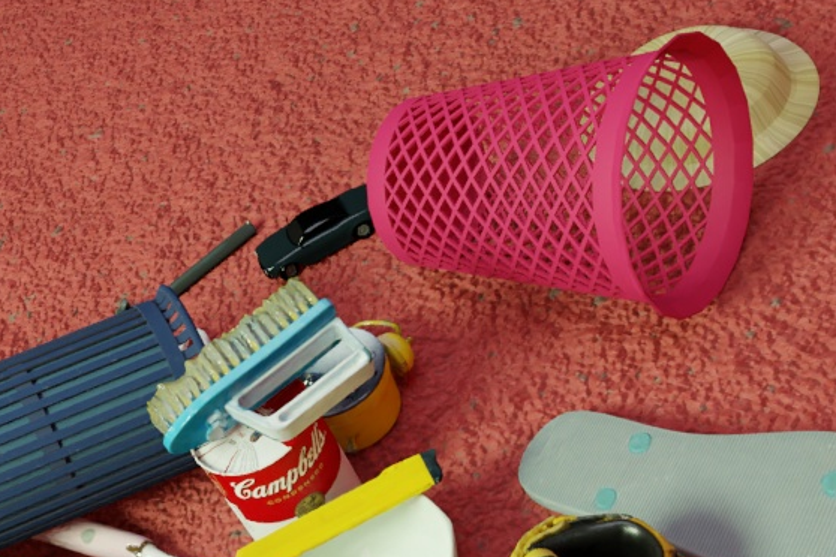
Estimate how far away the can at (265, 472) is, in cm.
92.9
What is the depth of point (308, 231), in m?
1.12
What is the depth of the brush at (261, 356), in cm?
86.3
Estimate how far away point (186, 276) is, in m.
1.17
